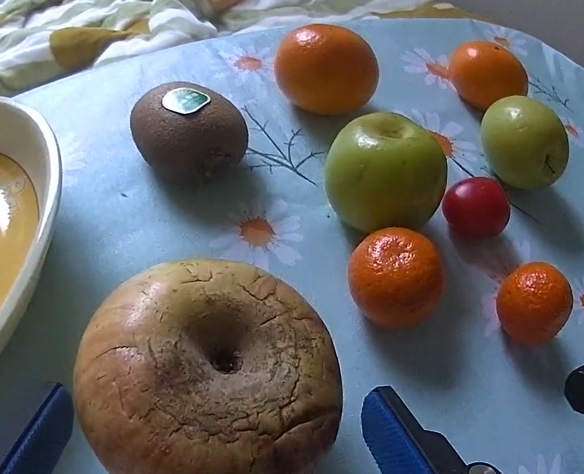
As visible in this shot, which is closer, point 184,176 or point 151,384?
point 151,384

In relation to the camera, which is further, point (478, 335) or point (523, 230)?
point (523, 230)

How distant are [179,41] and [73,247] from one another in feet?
1.372

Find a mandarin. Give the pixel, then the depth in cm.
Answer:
(395,276), 13.9 cm

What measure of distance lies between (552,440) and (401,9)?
2.504 feet

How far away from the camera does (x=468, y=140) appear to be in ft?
0.794

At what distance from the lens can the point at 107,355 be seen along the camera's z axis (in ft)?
0.267

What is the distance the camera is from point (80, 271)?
0.157 metres

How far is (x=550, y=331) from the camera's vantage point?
5.71 inches

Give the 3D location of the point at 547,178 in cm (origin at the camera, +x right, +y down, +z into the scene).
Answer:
(14.4, -3.6, 19.7)

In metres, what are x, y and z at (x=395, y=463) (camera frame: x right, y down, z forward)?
(0.028, 0.054, 0.089)

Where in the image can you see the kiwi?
[188,133]

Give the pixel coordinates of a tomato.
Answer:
(476, 207)

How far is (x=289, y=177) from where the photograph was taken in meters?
0.201

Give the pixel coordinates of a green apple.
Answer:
(386, 171)

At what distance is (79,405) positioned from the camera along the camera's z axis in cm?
8.0

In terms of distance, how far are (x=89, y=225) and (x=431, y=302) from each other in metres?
0.149

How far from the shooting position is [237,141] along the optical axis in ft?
0.594

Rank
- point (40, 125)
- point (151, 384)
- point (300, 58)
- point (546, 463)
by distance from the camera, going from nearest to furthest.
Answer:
point (151, 384), point (546, 463), point (40, 125), point (300, 58)

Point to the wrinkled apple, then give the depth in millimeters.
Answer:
[207, 387], 82 millimeters

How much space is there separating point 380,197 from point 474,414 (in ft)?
0.307

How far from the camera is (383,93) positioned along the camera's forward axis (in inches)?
10.10
